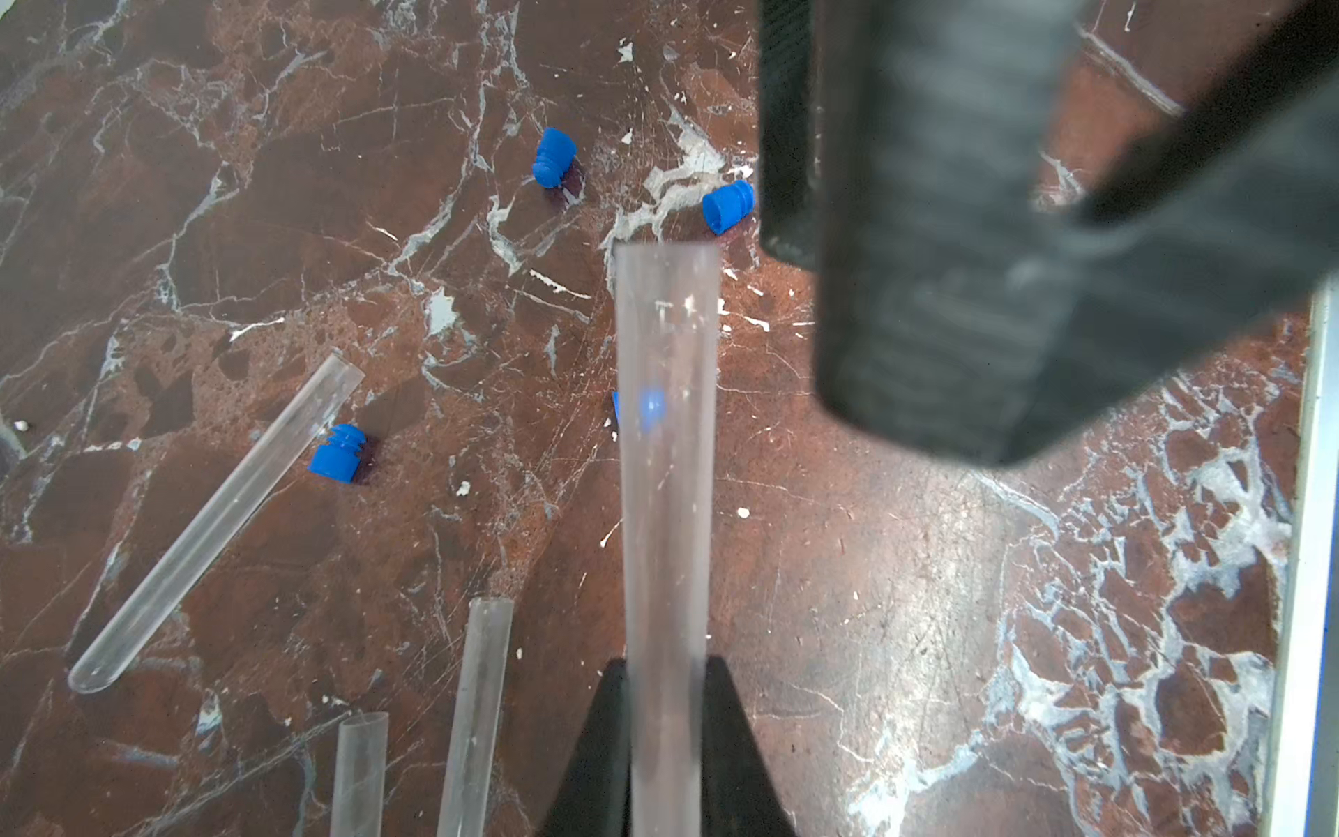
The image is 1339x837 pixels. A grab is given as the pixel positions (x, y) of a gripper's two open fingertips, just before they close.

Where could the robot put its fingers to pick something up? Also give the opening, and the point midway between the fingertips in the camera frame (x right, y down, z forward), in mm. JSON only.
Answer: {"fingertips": [[318, 439], [388, 469]], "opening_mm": 36, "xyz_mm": [-133, 15, 198]}

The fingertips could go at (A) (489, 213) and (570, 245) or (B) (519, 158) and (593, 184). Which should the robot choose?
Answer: B

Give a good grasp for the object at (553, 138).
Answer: [[526, 157], [588, 181]]

